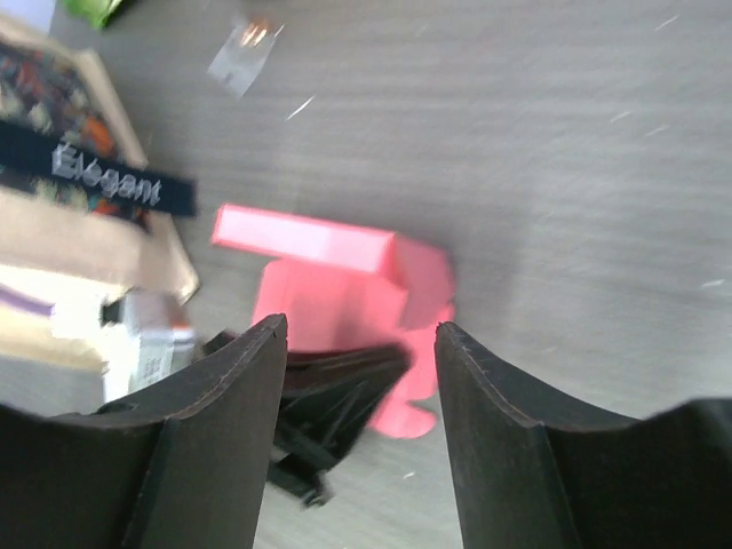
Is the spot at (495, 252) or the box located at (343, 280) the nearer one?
spot at (495, 252)
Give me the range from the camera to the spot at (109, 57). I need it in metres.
0.49
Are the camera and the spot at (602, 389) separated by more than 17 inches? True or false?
false
